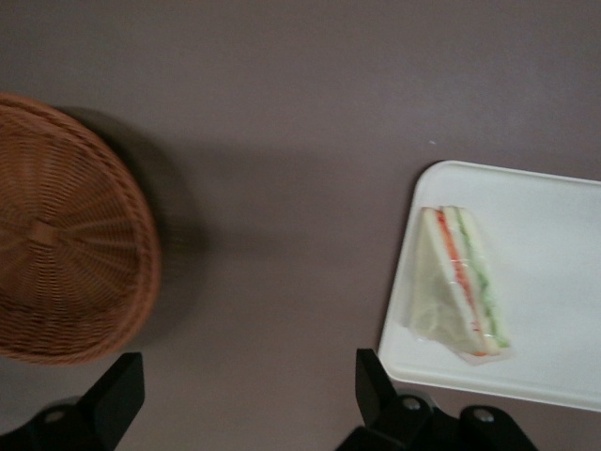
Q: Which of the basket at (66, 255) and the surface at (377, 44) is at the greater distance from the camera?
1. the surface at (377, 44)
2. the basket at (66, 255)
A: 2.
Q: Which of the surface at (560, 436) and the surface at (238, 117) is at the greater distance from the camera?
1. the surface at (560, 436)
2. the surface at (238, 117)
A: 1.
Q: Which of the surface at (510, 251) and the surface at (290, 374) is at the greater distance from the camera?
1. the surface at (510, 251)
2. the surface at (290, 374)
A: 2.
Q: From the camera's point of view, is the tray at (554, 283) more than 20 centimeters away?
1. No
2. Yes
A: 2.
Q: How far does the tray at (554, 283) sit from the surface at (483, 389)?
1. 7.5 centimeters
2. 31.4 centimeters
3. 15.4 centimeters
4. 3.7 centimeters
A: 3.
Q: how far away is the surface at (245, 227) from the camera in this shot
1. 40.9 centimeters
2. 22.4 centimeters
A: 1.
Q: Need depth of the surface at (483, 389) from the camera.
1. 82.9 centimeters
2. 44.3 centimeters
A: 2.
